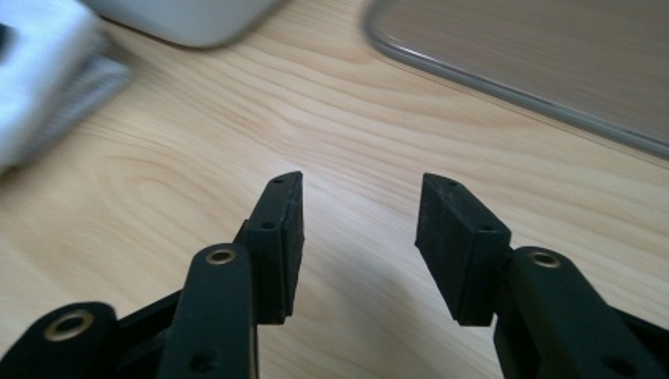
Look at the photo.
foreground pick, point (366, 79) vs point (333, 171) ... Point (333, 171)
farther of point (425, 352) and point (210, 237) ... Point (210, 237)
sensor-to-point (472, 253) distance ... 7.2 cm
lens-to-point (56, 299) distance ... 12.7 cm
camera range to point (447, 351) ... 11.3 cm
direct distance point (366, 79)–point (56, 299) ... 16.5 cm
